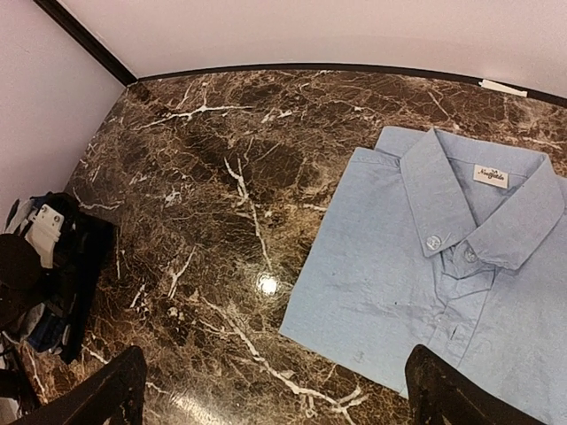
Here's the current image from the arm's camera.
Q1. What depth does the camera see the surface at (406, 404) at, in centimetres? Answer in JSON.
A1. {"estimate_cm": 20.1}

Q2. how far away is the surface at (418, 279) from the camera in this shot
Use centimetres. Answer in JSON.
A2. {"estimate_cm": 22.2}

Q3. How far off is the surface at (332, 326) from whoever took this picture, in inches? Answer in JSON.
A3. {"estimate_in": 9.2}

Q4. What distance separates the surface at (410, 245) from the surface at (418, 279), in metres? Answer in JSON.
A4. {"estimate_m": 0.029}

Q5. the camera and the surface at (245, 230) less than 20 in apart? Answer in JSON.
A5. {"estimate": true}

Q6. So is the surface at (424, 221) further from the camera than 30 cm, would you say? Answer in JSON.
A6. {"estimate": false}

